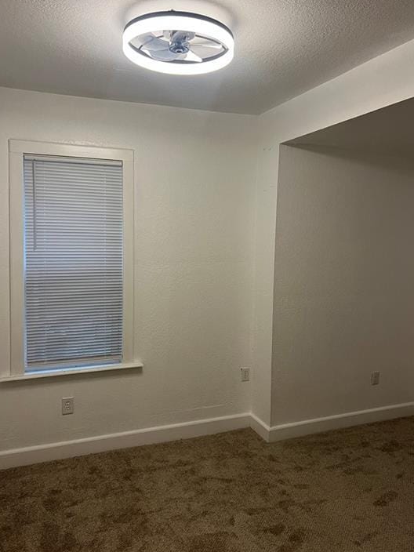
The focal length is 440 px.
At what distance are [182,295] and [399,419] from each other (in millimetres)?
2215

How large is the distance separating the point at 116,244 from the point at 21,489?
1.65 m

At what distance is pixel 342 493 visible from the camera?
2.71m

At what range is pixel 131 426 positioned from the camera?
328 cm

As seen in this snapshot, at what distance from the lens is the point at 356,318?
3.66 meters

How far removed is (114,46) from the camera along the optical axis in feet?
6.95

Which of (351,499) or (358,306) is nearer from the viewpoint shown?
(351,499)

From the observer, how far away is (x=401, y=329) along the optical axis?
3.88 m

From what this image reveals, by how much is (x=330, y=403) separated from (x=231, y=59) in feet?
9.00

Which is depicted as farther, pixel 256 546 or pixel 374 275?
pixel 374 275

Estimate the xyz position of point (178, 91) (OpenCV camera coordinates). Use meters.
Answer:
(-0.18, -1.18, 2.80)

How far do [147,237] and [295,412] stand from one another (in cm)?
178

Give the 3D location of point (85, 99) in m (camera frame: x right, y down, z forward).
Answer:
(-0.81, -1.18, 2.95)

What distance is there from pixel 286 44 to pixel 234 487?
2505 mm

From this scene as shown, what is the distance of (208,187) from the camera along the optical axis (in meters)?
3.33

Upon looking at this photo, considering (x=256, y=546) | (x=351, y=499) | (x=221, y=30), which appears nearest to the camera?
(x=221, y=30)

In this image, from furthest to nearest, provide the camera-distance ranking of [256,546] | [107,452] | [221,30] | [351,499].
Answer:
[107,452] > [351,499] > [256,546] > [221,30]

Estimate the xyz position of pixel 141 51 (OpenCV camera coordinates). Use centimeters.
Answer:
(-30, -103, 202)

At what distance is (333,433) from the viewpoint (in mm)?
3543

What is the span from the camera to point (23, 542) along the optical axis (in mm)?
2236

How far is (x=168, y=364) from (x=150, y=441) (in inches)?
22.7

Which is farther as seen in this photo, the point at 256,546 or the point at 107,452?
the point at 107,452

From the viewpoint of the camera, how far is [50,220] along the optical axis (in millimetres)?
2933
